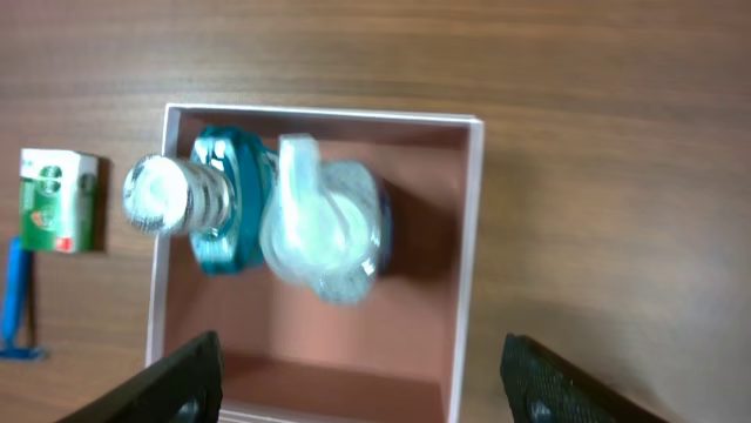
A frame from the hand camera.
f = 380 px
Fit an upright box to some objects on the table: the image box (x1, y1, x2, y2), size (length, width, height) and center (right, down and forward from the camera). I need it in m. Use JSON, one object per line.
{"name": "green and white box", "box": [20, 149, 99, 253], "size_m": [0.085, 0.057, 0.029], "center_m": [-0.275, -0.009, 0.332]}

